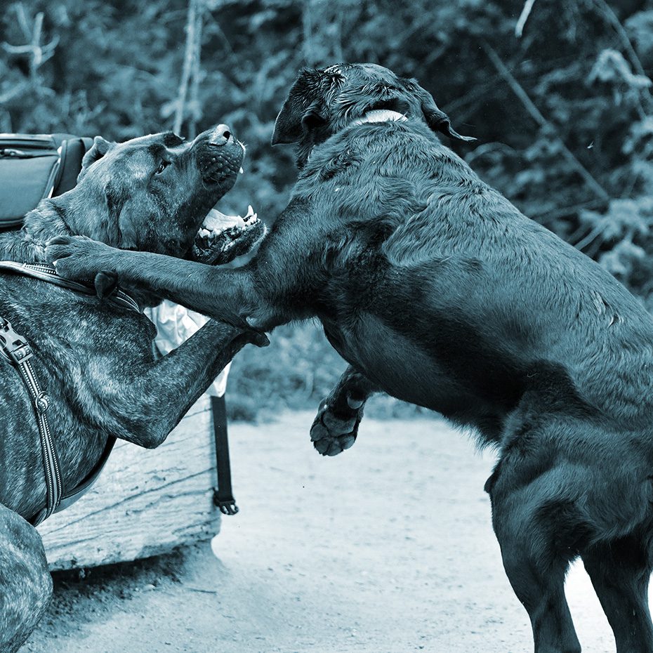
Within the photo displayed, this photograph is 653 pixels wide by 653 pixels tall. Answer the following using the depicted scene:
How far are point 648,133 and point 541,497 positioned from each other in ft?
21.2

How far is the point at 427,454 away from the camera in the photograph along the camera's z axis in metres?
6.57

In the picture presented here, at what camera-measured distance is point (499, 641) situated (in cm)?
362

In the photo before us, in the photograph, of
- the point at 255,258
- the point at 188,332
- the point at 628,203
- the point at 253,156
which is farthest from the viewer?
the point at 253,156

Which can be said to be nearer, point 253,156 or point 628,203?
point 628,203

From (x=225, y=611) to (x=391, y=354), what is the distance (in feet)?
5.64

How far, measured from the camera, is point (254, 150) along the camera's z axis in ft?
30.6

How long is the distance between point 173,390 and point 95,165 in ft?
3.31

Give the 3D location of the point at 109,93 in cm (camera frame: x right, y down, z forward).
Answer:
(-212, -227, 909)

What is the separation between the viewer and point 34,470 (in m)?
2.93

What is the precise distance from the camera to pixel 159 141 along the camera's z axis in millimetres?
3578

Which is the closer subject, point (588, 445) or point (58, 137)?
point (588, 445)

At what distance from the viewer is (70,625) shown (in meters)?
3.58

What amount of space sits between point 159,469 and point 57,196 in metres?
1.20

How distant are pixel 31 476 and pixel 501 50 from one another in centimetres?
726

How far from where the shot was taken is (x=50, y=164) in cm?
370

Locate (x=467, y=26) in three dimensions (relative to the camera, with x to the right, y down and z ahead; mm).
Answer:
(1327, -2814, 8734)

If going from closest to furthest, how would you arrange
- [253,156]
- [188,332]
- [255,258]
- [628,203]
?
[255,258]
[188,332]
[628,203]
[253,156]

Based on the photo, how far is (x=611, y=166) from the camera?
8734 millimetres

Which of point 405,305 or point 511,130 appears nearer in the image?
point 405,305

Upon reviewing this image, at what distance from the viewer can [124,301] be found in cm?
320

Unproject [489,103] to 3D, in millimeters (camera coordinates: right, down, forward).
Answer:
(1592, -2174, 9086)

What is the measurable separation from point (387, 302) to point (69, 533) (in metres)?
1.71
